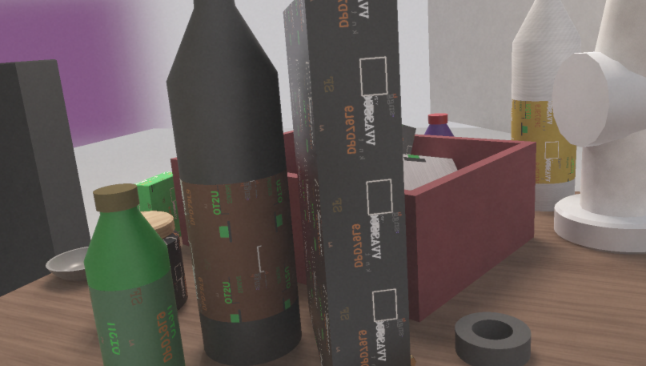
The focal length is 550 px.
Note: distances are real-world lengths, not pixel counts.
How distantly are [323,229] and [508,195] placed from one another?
1.173ft

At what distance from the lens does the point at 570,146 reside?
0.759m

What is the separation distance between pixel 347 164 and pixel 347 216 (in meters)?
0.031

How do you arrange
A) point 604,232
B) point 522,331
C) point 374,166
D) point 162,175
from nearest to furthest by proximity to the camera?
point 374,166 → point 522,331 → point 604,232 → point 162,175

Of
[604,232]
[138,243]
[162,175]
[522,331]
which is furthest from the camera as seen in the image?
[162,175]

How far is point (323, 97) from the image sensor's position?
1.002ft

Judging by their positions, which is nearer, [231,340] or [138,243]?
[138,243]

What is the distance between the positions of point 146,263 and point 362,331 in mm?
159

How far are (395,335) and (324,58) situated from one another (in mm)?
175

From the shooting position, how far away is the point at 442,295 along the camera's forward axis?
0.528m

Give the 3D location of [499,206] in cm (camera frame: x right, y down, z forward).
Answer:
(19.3, 2.5, 60.1)

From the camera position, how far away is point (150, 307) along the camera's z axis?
39.2cm

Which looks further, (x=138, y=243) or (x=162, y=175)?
(x=162, y=175)

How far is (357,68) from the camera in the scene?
304 millimetres

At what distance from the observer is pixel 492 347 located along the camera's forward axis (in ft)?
1.377

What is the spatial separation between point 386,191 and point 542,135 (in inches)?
19.98

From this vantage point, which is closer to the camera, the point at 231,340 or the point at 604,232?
the point at 231,340

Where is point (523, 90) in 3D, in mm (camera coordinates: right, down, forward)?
(274, -126, 756)

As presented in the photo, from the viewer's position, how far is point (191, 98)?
402 mm

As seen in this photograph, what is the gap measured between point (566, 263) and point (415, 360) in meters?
0.263

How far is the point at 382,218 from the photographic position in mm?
327

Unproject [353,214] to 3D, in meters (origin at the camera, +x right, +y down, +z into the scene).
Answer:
(0.018, 0.018, 0.324)

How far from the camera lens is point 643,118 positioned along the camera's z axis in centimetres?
59.0
